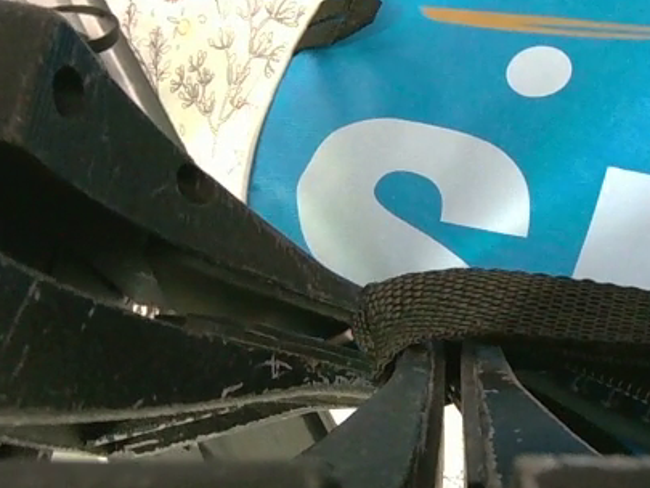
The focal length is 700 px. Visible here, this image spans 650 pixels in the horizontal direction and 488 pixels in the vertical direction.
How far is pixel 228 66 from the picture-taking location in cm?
38.4

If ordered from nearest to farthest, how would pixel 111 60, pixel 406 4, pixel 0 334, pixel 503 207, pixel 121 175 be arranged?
pixel 0 334 → pixel 121 175 → pixel 503 207 → pixel 406 4 → pixel 111 60

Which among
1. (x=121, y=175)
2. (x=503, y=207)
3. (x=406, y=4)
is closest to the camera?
(x=121, y=175)

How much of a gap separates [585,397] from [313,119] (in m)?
0.14

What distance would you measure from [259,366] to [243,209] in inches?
1.26

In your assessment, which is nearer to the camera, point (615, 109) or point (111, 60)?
point (615, 109)

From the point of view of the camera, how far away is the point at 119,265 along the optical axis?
0.13m

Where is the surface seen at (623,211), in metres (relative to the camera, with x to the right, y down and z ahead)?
(0.087, -0.010, 0.191)

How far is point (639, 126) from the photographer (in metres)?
0.20

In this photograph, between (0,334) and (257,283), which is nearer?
(0,334)

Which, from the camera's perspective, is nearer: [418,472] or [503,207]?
[418,472]

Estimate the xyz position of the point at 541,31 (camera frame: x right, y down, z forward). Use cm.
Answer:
(7.1, -7.0, 22.1)

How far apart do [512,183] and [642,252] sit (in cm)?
4.3

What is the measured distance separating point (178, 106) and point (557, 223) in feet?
0.86

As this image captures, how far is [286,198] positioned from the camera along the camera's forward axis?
21.8cm

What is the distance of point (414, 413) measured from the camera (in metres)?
0.09

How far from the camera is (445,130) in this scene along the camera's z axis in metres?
0.21

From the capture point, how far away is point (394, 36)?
0.775 feet

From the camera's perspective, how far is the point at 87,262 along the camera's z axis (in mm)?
133

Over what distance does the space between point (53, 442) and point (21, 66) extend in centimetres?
7.3

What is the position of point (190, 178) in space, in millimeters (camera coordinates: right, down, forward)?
(-25, -12, 140)

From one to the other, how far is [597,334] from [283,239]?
0.07m

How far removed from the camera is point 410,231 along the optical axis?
201 millimetres
